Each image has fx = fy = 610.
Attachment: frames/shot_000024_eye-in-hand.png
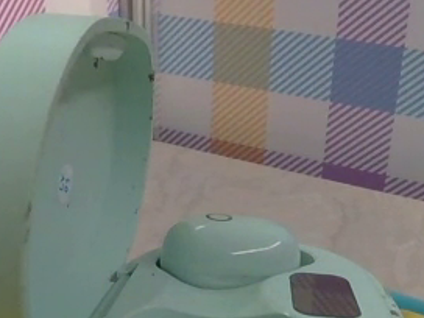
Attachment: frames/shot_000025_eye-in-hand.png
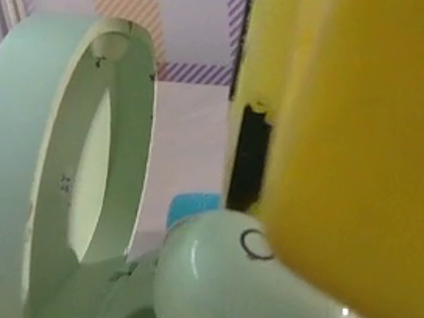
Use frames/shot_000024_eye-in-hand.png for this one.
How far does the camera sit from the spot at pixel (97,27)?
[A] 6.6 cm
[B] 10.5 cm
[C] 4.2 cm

A

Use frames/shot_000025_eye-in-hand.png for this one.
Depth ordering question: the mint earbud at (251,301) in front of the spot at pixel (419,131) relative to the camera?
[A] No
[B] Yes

A

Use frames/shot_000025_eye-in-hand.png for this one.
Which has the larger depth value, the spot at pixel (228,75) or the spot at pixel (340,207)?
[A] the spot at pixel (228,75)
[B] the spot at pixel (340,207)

A

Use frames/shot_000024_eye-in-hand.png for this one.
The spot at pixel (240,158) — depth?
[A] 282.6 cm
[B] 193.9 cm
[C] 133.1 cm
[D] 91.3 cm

D

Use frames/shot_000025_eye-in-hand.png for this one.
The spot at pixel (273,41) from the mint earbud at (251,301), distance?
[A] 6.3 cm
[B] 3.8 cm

B

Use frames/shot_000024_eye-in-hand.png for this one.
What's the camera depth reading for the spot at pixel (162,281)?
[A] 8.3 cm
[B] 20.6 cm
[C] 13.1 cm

A

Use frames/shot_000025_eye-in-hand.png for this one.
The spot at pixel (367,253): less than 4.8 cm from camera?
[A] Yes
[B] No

A

